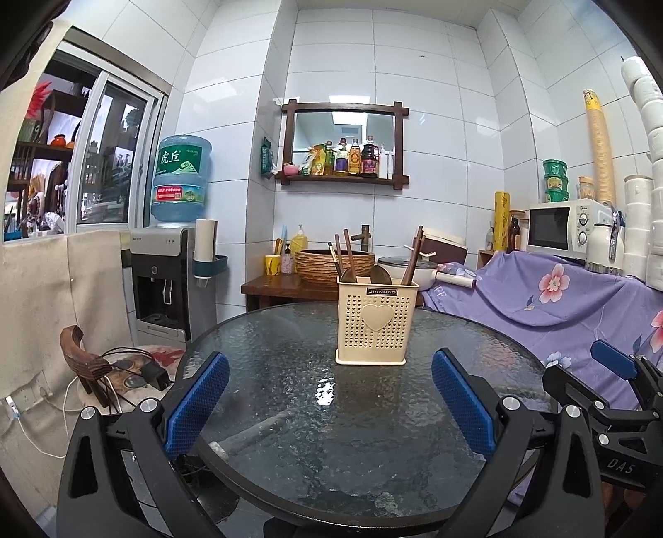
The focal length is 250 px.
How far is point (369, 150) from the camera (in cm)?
126.8
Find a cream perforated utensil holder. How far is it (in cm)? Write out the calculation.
Position in the image: (376, 323)
Edge pixels: (338, 320), (411, 322)
Size in the image = sqrt((411 - 338)^2 + (322 - 320)^2) = 73 px
Real size: about 13.0 cm
Depth = focal length * real size / size in the image = 250 * 13.0 / 73 = 44.5 cm
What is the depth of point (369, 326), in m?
0.438
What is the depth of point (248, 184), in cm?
106.8
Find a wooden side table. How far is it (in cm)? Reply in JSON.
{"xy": [286, 287], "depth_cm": 108.6}
